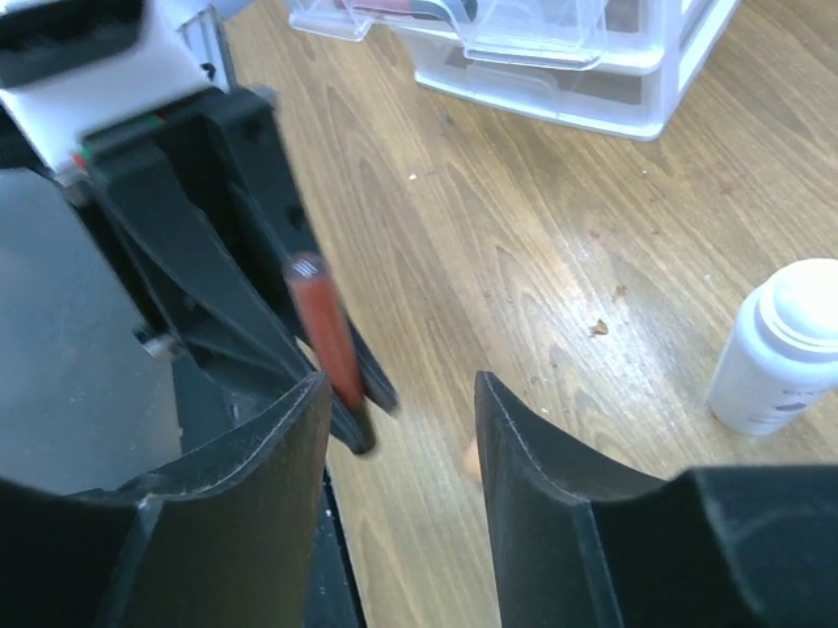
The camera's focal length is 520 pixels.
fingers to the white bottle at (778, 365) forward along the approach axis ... 2.4 centimeters.
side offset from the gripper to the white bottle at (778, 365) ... Right by 13.6 centimeters.
